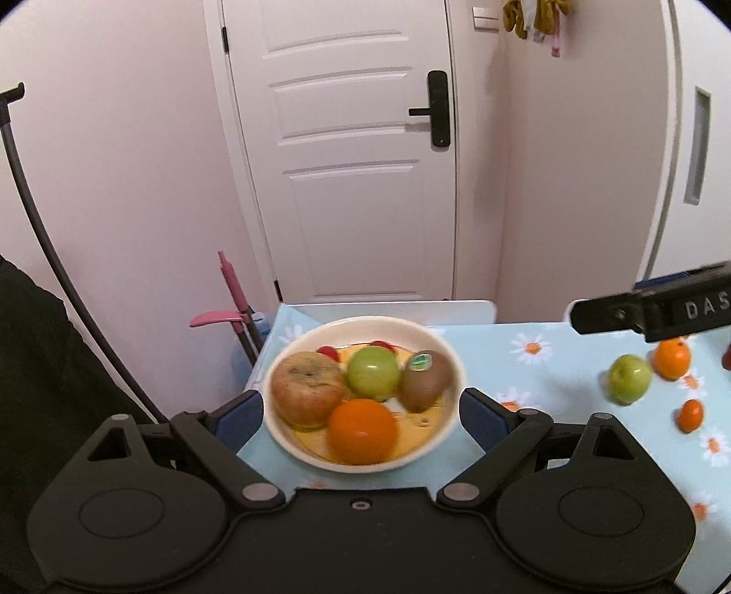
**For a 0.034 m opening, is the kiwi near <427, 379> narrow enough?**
no

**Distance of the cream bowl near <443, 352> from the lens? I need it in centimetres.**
35.3 cm

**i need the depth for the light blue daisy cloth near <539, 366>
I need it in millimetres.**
357 mm

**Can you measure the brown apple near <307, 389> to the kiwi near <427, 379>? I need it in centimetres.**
11.2 cm

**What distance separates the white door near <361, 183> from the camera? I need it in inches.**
46.2 in

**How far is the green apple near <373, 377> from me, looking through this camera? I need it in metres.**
0.311 m

